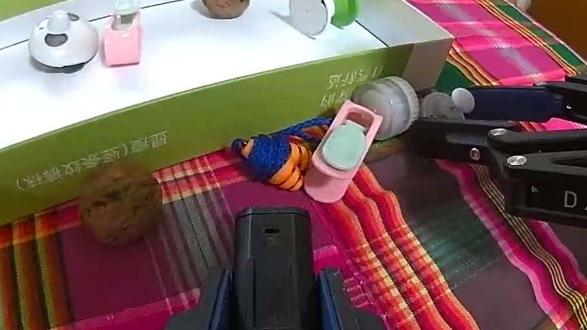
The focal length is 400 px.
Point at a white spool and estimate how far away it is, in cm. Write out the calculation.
Location: (386, 104)
Edge pixels: (373, 80), (405, 129)
Size in the image = √((405 − 373)² + (129 − 80)²) = 59 px
True size ≈ 2.6 cm
Depth = focal length × true size / size in the image = 400 × 2.6 / 59 = 17.6 cm
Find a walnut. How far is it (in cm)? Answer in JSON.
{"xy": [120, 202], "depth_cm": 12.1}
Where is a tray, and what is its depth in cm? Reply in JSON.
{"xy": [157, 133], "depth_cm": 14.0}
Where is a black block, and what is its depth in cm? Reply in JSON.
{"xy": [273, 294], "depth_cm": 10.7}
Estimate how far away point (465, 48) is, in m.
0.260
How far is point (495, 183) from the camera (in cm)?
17.4
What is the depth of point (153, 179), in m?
0.131
